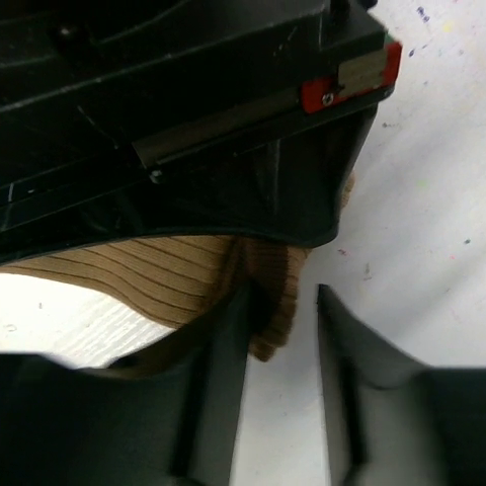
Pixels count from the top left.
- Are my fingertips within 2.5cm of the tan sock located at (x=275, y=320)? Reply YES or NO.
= YES
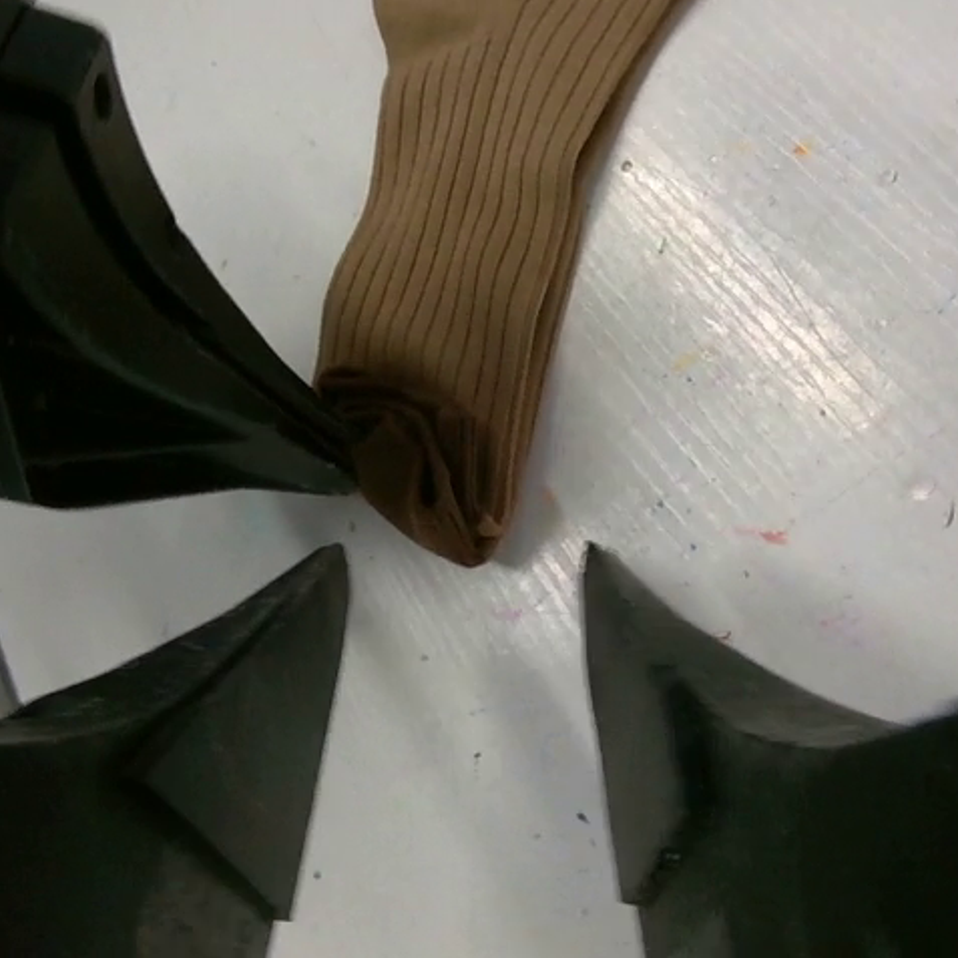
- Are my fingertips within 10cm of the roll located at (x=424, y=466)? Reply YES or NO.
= YES
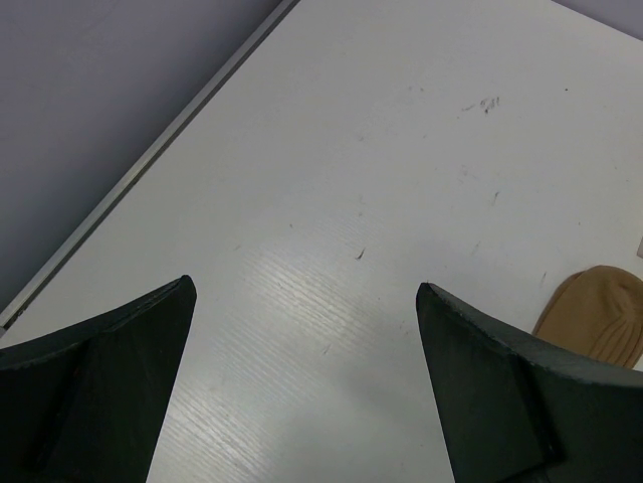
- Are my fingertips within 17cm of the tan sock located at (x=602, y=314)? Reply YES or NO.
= NO
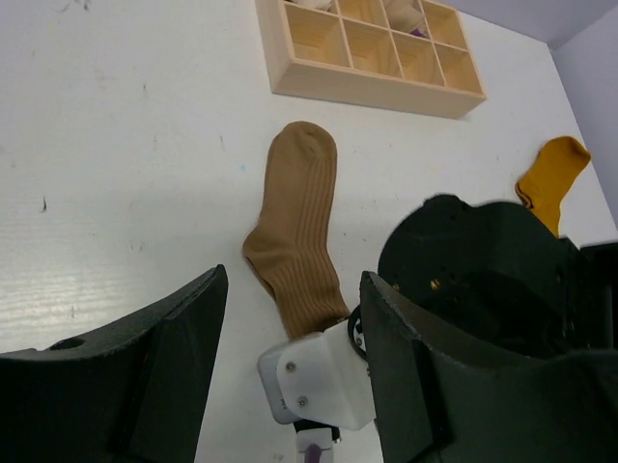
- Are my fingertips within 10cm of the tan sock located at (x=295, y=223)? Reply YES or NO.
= NO
